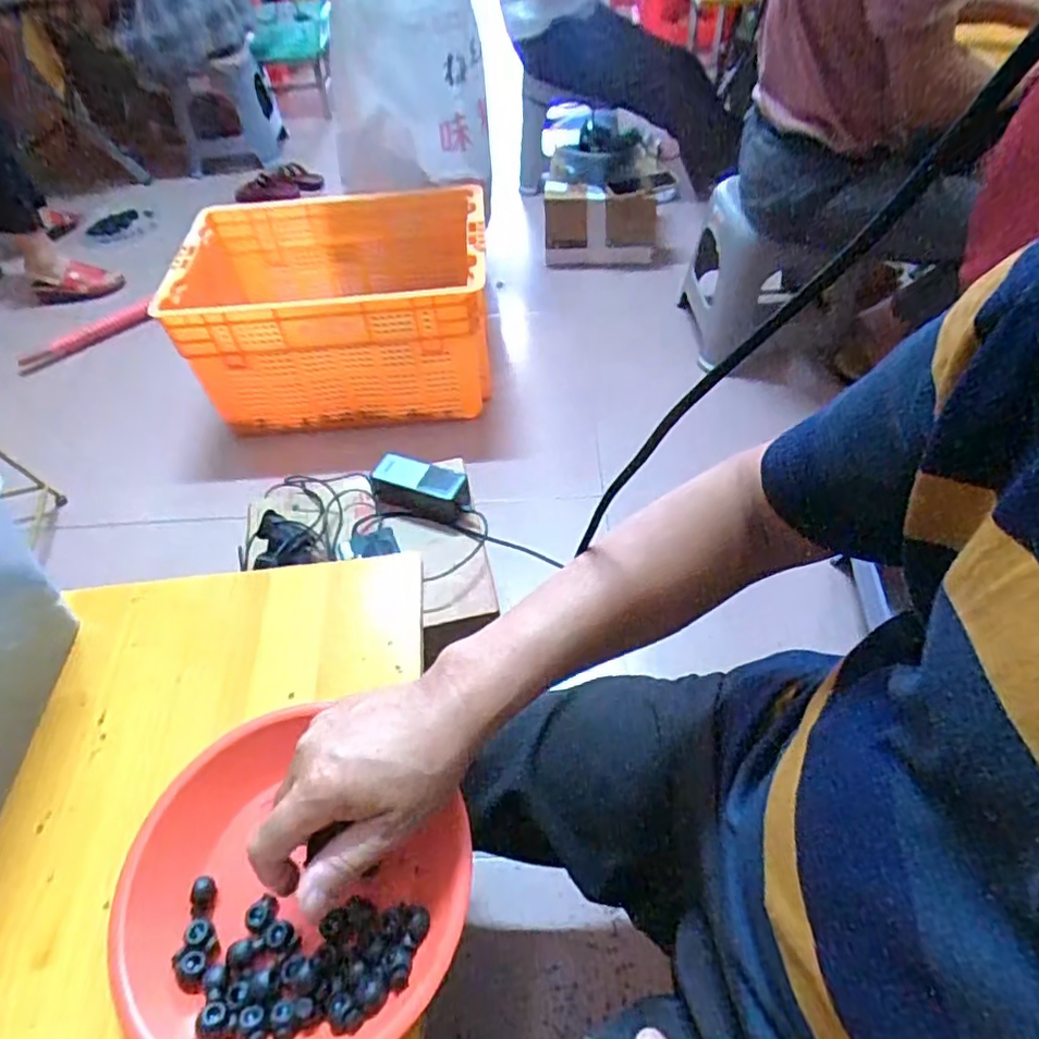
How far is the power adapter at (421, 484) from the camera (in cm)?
89.7
